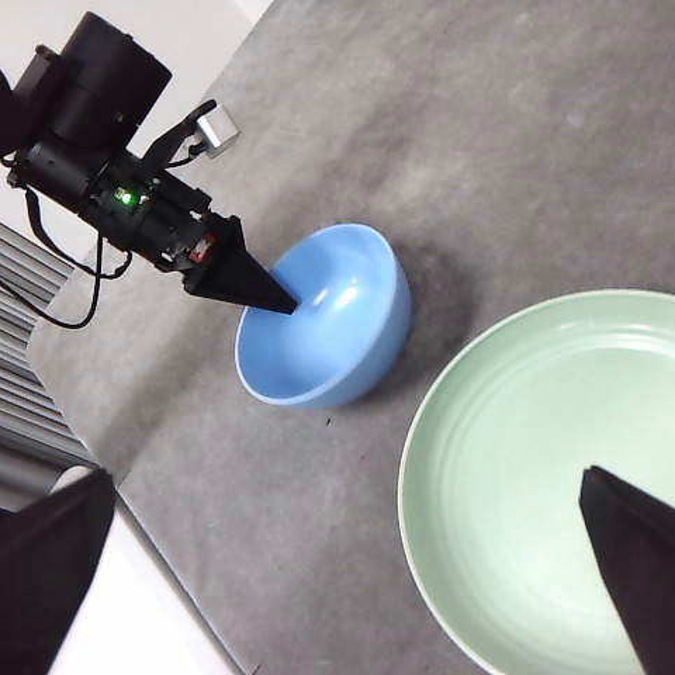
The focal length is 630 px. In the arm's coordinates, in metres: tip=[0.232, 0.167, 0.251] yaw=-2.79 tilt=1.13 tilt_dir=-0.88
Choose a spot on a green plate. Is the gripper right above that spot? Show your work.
Green plate: at (653, 387)
Spot straight below the gripper: (655, 669)
Offset right in the image ~ 0.036 m
Offset up in the image ~ 0.124 m
Image right, in the arm's axes = (cos(yaw), sin(yaw)) = (cos(-2.79), sin(-2.79)) = (-0.939, -0.344)
Image up, in the arm's axes = (-sin(yaw), cos(yaw)) = (0.344, -0.939)
Move = offset right * image right + offset up * image up = 0.036 * (-0.939, -0.344) + 0.124 * (0.344, -0.939) = (0.009, -0.129) m
New position = tip + move = (0.232, 0.167) + (0.009, -0.129) = (0.241, 0.038) m
Length of the move = sqrt(0.009**2 + (-0.129)**2) = 0.129 m
Lined up (within 0.02 m)? 0.129 >= 0.02, so no
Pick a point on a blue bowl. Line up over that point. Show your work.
Blue bowl: at (318, 357)
Spot straight below the gripper: (655, 669)
Offset right in the image ~ -0.166 m
Offset up in the image ~ 0.213 m
Image right, in the arm's axes = (cos(yaw), sin(yaw)) = (cos(-2.79), sin(-2.79)) = (-0.939, -0.344)
Image up, in the arm's axes = (-sin(yaw), cos(yaw)) = (0.344, -0.939)
Move = offset right * image right + offset up * image up = -0.166 * (-0.939, -0.344) + 0.213 * (0.344, -0.939) = (0.229, -0.143) m
New position = tip + move = (0.232, 0.167) + (0.229, -0.143) = (0.461, 0.024) m
Length of the move = sqrt(0.229**2 + (-0.143)**2) = 0.270 m
Lined up already (within 0.02 m)? 0.270 >= 0.02, so no
